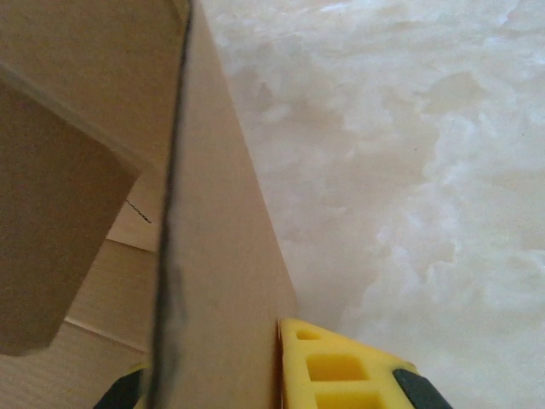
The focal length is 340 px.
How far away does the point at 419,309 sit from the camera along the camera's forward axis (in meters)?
0.15

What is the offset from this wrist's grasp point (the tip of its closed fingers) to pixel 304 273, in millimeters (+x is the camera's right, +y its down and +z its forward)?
(15, -2, 77)

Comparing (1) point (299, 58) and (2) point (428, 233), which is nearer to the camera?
(2) point (428, 233)

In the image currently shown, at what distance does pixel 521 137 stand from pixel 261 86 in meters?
0.15

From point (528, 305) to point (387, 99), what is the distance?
0.420ft

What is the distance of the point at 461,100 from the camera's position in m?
0.19

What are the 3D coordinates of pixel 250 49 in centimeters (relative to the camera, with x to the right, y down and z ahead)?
(-1.5, -11.0, 23.1)

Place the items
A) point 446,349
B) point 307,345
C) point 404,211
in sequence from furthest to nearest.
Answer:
1. point 404,211
2. point 446,349
3. point 307,345

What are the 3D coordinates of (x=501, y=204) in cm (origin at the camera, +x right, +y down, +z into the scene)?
(11.4, -0.2, 16.5)

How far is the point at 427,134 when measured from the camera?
0.609 ft

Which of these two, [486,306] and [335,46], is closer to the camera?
[486,306]

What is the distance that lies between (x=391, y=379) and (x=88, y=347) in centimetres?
17.1

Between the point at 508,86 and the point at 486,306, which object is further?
the point at 508,86

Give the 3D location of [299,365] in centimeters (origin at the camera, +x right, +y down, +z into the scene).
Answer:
(0.5, 3.1, 6.5)

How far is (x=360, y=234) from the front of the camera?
0.565 feet

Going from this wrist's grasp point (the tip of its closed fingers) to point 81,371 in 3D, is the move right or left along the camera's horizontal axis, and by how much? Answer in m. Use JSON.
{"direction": "left", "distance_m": 0.100}

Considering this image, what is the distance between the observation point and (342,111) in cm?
20.0

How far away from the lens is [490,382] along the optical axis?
140 mm

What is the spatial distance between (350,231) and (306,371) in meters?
0.12

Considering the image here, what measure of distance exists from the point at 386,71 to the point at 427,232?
10.4 cm

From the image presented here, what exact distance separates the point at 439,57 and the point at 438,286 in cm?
13.9

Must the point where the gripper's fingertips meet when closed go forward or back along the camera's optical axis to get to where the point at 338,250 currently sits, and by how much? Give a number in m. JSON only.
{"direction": "forward", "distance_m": 0.078}

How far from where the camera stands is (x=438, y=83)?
196mm

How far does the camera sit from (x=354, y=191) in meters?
0.18

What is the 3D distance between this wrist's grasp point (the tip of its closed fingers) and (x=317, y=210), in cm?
9.7

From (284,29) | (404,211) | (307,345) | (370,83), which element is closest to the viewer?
(307,345)

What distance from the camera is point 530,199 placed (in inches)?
6.44
